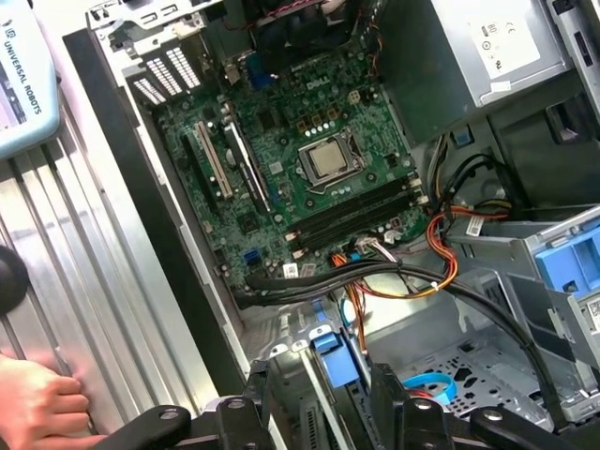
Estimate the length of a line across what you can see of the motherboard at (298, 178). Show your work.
True size ≈ 22.9 cm
Opposite edges: (249, 55), (329, 254)
Size in the image = √((329 - 249)² + (254 - 55)²) = 214 px
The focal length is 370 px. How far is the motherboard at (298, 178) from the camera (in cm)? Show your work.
Depth = focal length × true size / size in the image = 370 × 22.9 / 214 = 39.6 cm
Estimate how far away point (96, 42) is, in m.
0.258
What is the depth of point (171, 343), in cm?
43.4
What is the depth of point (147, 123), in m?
0.330
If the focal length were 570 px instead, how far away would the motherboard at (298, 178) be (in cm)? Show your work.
Depth = focal length × true size / size in the image = 570 × 22.9 / 214 = 61.0 cm
